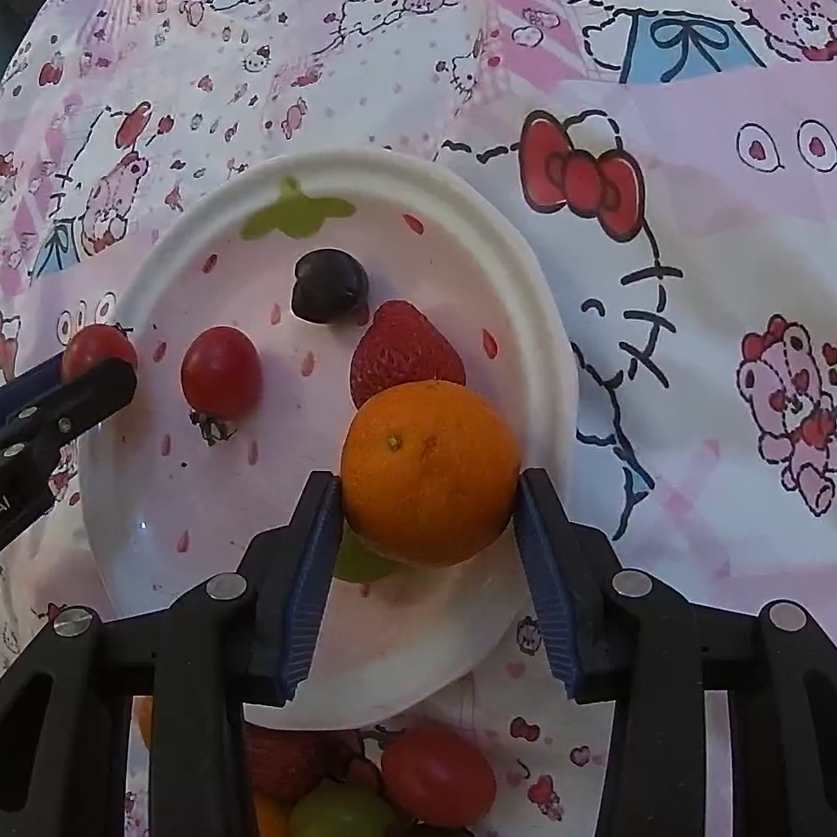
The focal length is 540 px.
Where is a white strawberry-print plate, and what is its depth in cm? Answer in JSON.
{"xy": [175, 506], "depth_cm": 19.7}
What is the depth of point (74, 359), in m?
0.170
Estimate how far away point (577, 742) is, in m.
0.117
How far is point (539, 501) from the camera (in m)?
0.103
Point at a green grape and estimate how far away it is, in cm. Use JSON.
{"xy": [358, 565], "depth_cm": 14.6}
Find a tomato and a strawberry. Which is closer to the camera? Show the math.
Tomato: pixel (223, 381), depth ≈ 17.9 cm
Strawberry: pixel (402, 346), depth ≈ 15.0 cm
Comparison: 15.0 < 17.9
Closer: strawberry
